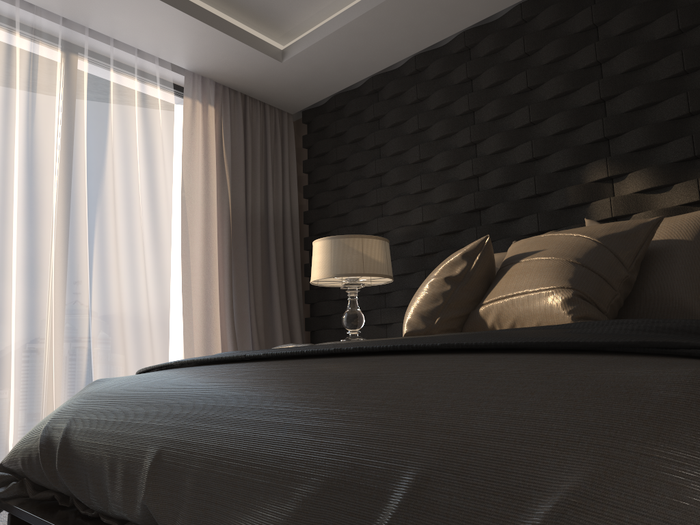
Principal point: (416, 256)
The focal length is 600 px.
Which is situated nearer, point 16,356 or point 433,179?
point 16,356

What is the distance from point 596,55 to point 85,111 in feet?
9.04

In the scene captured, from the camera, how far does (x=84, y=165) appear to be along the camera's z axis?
10.8ft

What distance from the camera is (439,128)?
365 centimetres

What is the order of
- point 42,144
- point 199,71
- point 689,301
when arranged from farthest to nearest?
point 199,71 > point 42,144 > point 689,301

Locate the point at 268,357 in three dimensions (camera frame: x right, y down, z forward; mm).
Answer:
(-347, 237, 1418)

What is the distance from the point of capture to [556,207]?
3083 mm

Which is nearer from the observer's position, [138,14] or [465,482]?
[465,482]

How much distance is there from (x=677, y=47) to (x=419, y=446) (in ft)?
8.65

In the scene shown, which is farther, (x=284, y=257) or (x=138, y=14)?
(x=284, y=257)

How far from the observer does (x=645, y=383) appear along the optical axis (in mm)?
665

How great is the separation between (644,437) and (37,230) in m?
3.27

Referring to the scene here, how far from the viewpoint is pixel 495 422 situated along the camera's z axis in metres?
0.70

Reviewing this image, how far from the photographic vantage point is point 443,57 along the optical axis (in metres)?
3.69

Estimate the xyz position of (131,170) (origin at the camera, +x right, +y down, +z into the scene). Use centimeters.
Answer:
(-167, -51, 354)

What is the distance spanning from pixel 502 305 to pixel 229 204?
2.59 m

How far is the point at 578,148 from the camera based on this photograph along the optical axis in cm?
301

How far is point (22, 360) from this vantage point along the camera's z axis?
2.98 metres

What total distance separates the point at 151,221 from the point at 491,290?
2476mm

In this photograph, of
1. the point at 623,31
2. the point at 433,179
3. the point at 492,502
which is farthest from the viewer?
the point at 433,179

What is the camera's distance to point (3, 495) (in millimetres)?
1561

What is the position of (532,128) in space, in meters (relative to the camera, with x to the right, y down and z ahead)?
(0.63, -0.69, 3.25)

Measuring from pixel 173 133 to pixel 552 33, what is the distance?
2394 millimetres
